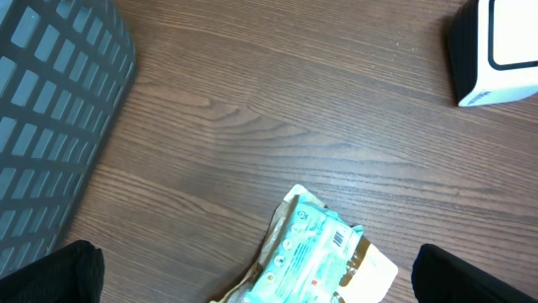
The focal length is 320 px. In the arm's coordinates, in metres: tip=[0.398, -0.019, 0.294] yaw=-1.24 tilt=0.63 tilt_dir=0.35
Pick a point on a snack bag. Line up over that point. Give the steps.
Snack bag: pixel (321, 274)
Where the gripper would land: (254, 217)
Gap right in the picture ≈ 0.071 m
Gap up in the picture ≈ -0.056 m
Picture right, in the arm's axes = (cos(yaw), sin(yaw)) = (cos(-1.24), sin(-1.24)) = (0.325, -0.946)
Picture up, in the arm's axes = (-sin(yaw), cos(yaw)) = (0.946, 0.325)
Move = gap right * picture right + gap up * picture up = 0.071 * (0.325, -0.946) + (-0.056) * (0.946, 0.325) = (-0.030, -0.085) m
New position = tip + move = (0.398, -0.019) + (-0.030, -0.085) = (0.368, -0.104) m
Distance to move = sqrt((-0.030)^2 + (-0.085)^2) = 0.090 m
Lined up already (within 0.02 m)? 0.090 >= 0.02, so no
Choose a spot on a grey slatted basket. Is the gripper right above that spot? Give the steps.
Grey slatted basket: pixel (36, 52)
Where the gripper would land: (254, 217)
Gap right in the picture ≈ -0.156 m
Gap up in the picture ≈ 0.121 m
Picture right, in the arm's axes = (cos(yaw), sin(yaw)) = (cos(-1.24), sin(-1.24)) = (0.325, -0.946)
Picture up, in the arm's axes = (-sin(yaw), cos(yaw)) = (0.946, 0.325)
Move = gap right * picture right + gap up * picture up = -0.156 * (0.325, -0.946) + 0.121 * (0.946, 0.325) = (0.064, 0.187) m
New position = tip + move = (0.398, -0.019) + (0.064, 0.187) = (0.462, 0.168) m
Distance to move = sqrt(0.064^2 + 0.187^2) = 0.198 m
Lined up (within 0.02 m)? 0.198 >= 0.02, so no
